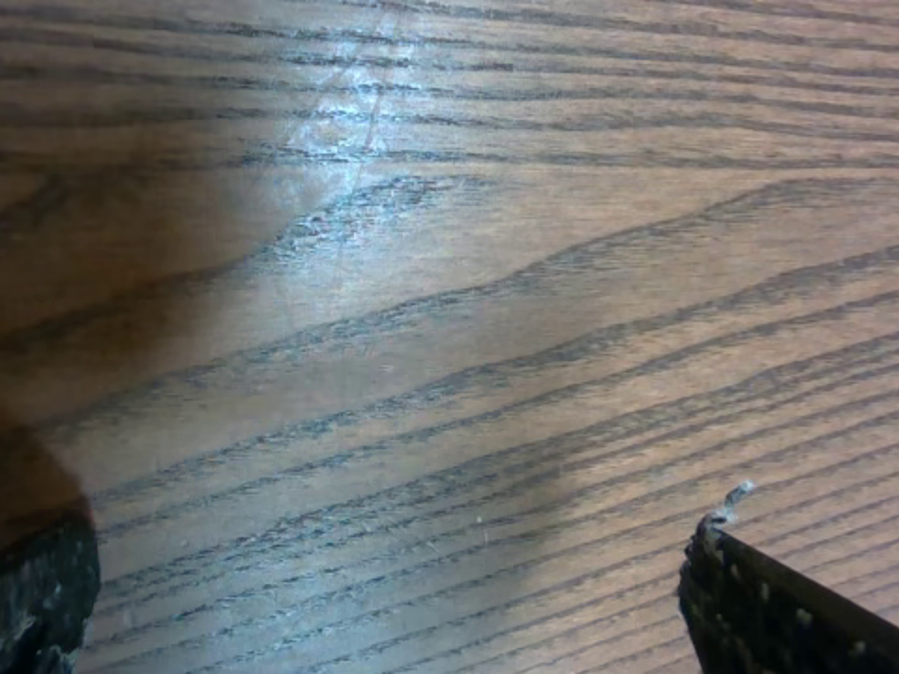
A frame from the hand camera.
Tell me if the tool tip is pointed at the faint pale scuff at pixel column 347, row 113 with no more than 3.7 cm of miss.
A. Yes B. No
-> B
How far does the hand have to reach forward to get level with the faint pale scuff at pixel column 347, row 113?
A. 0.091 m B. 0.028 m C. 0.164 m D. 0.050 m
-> B
